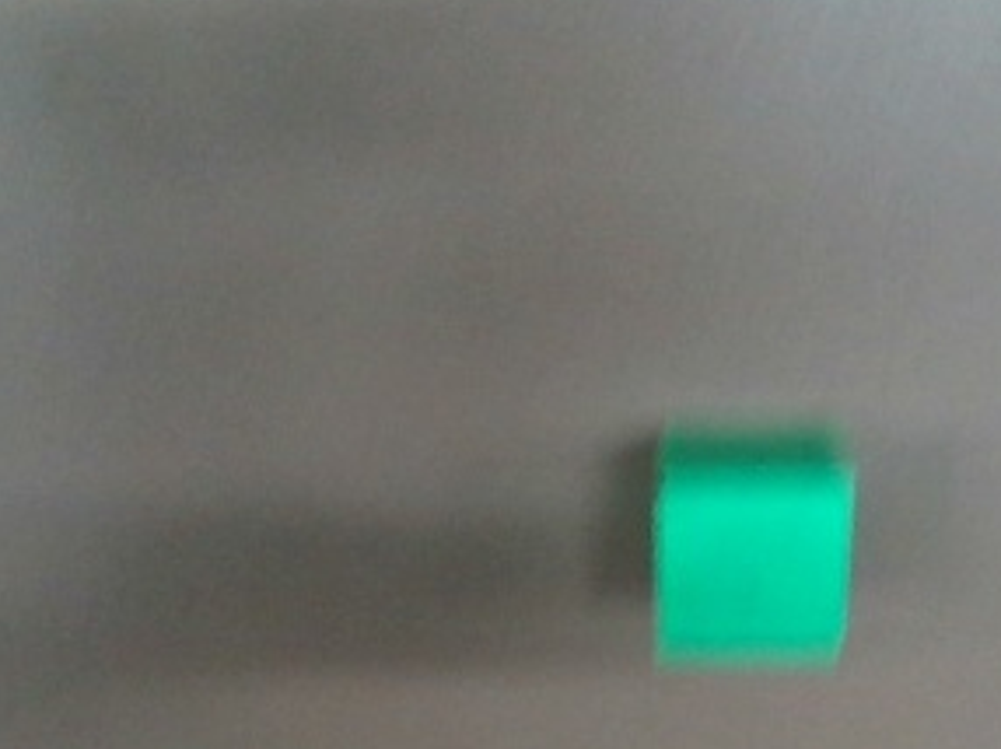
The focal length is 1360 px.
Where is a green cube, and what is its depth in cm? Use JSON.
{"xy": [750, 502], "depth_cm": 24.8}
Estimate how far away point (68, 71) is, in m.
0.253
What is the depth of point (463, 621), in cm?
29.5
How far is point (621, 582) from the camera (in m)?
0.288
